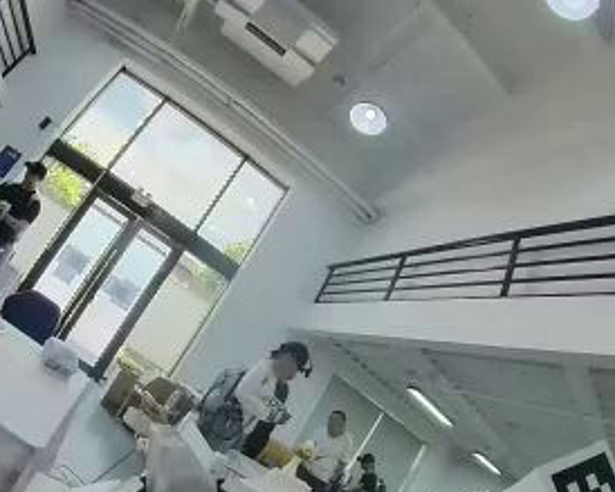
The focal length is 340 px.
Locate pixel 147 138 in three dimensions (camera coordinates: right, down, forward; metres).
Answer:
(-2.361, -1.776, 4.873)

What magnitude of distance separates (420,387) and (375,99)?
432.0 centimetres

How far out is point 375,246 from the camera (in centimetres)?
538.4

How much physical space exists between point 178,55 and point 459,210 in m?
4.45

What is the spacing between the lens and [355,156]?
6040mm

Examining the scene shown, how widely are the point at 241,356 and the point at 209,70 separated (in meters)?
4.41

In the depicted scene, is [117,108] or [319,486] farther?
[117,108]

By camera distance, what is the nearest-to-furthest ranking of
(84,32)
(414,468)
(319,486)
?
(319,486) → (84,32) → (414,468)

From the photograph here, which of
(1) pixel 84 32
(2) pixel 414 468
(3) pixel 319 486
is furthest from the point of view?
(2) pixel 414 468

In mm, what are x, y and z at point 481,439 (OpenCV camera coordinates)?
(3112, 2997, 5197)

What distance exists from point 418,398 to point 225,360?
9.153 feet

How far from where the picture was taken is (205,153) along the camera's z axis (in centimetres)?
533.5

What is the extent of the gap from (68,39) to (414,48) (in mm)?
4948

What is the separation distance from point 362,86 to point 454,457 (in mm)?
6504

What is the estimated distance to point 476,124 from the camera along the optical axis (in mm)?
5301

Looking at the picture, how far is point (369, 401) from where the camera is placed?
19.037 feet

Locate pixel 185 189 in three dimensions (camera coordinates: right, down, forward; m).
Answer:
(-1.827, -0.921, 5.060)

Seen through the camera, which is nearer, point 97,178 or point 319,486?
point 319,486

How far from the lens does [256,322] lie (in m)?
5.06

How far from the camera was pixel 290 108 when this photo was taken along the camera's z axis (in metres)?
5.54

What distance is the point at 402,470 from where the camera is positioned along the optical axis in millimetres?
5887

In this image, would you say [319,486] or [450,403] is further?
[450,403]

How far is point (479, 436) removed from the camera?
5188 mm
